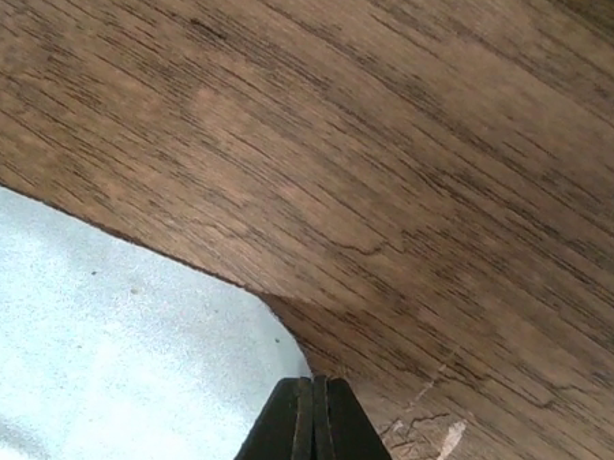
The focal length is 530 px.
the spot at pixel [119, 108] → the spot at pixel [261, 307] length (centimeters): 4.9
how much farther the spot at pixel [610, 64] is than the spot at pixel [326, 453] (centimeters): 2.2
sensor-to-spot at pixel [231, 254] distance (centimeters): 10.7
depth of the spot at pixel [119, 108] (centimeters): 10.6
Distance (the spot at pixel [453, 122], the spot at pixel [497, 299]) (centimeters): 3.5
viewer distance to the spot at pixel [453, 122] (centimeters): 9.8
